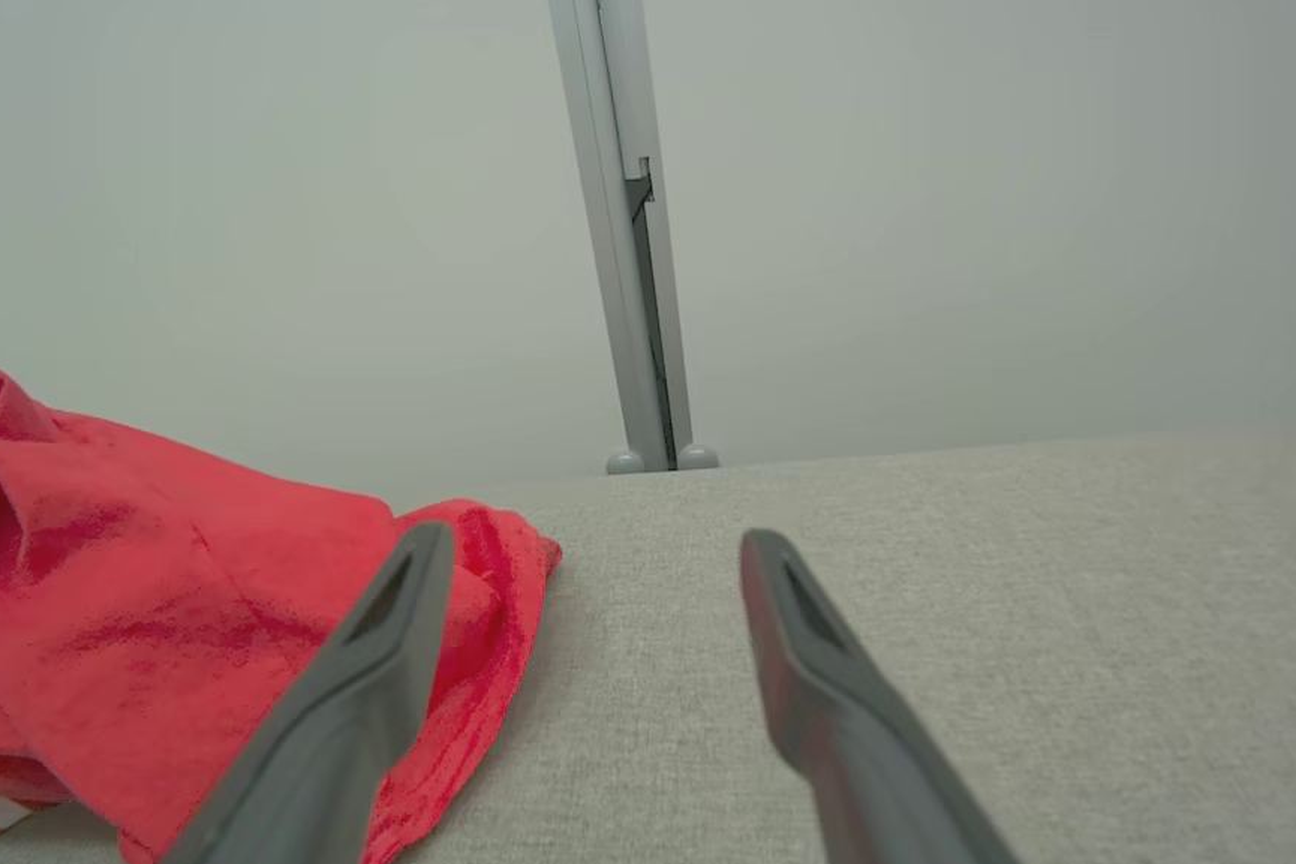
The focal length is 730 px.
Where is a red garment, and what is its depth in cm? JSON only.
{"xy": [18, 599], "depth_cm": 22.3}
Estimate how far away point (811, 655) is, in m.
0.08
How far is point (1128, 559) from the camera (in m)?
0.27
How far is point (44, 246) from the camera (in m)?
0.70
